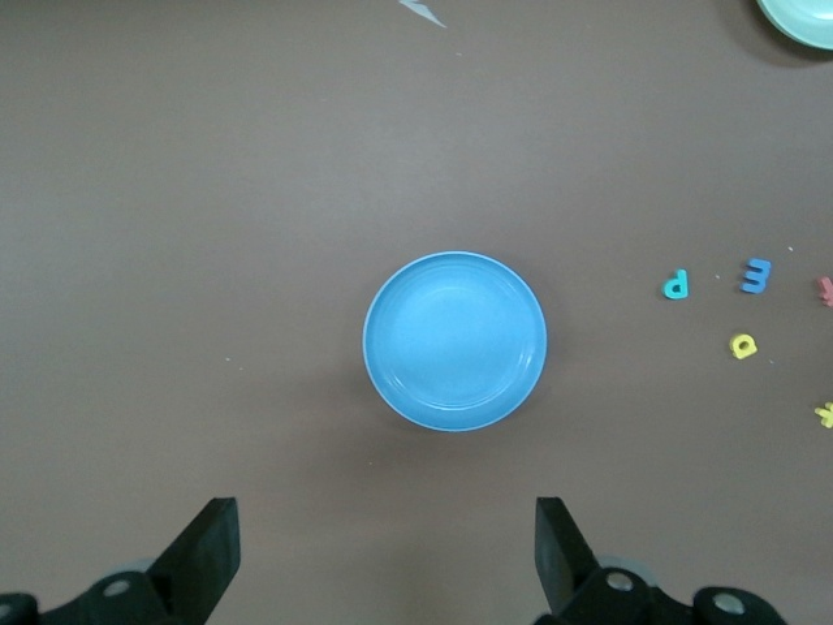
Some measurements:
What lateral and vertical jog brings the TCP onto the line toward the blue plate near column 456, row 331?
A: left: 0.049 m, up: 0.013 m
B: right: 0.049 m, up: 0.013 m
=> B
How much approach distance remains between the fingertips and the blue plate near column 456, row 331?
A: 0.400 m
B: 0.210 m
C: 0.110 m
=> A
